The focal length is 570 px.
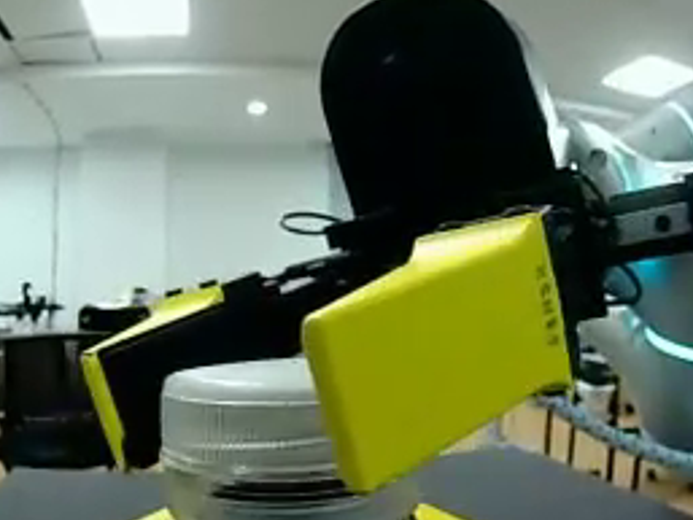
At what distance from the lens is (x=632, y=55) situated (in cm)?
315.8

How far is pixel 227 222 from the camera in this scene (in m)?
4.06

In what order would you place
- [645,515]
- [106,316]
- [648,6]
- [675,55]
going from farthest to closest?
[675,55] → [648,6] → [106,316] → [645,515]

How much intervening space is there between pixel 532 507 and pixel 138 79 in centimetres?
316.1

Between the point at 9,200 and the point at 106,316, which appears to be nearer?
the point at 106,316

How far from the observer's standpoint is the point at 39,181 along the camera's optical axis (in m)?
3.81

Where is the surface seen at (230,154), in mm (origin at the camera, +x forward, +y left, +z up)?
(4119, 845, 782)

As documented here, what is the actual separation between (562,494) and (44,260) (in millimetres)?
4030

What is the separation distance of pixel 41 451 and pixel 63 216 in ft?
8.53

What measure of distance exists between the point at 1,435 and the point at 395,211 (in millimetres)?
1978

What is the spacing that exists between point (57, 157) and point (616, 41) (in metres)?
3.93

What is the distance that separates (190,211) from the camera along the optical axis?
400.2 cm

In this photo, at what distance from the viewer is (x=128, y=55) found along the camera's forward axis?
292.6cm

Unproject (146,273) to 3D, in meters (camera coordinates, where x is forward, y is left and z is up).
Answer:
(3.896, 1.413, -0.091)

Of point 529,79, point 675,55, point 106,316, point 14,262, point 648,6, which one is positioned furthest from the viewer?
point 14,262

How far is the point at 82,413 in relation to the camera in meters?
1.87

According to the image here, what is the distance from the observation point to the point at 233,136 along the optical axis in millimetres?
4120

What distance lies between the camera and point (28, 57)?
2725 mm

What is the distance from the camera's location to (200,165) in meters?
4.06

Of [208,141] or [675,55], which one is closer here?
[675,55]

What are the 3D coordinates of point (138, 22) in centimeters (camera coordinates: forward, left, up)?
(252.4, 99.7, 119.0)

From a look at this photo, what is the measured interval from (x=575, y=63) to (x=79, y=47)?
9.797 feet
